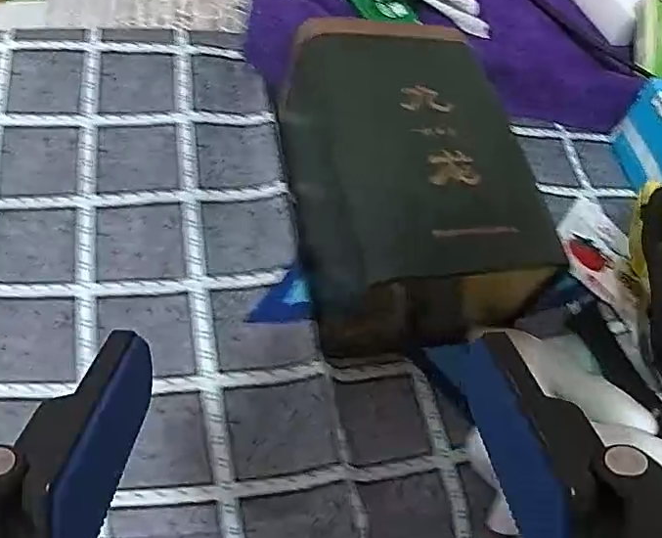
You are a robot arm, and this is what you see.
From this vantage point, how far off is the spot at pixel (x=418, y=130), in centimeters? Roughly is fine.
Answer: approximately 21 centimeters
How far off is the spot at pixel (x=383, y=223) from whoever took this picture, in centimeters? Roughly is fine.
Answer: approximately 18 centimeters
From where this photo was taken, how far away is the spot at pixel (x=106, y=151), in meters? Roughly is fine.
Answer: approximately 0.24 meters
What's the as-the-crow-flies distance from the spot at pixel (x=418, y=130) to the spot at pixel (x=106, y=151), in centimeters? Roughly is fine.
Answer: approximately 13 centimeters
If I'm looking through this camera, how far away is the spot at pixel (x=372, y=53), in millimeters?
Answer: approximately 223 millimeters
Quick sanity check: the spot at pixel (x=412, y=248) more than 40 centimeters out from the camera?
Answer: nope
